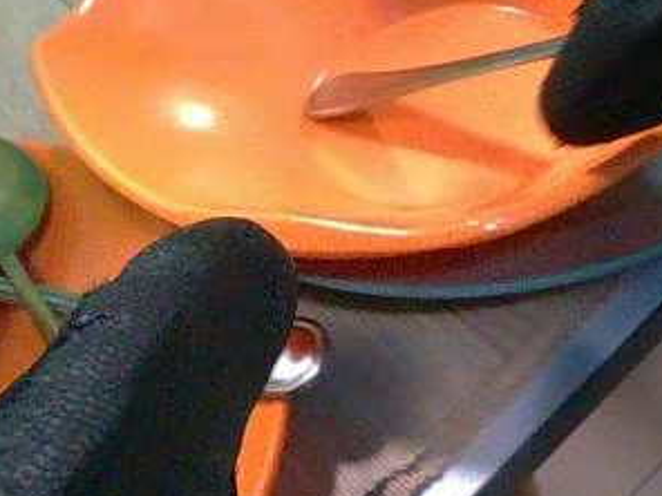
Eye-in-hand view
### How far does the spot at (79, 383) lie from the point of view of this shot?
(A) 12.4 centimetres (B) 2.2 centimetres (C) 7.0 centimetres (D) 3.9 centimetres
(C)

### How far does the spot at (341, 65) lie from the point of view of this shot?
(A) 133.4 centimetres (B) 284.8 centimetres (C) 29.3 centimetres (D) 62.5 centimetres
(C)

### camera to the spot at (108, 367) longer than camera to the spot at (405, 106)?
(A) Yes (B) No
(B)

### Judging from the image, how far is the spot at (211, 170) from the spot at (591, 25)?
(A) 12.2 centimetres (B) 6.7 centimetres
(A)

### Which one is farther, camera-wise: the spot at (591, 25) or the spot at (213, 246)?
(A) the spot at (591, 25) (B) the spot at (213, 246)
(A)

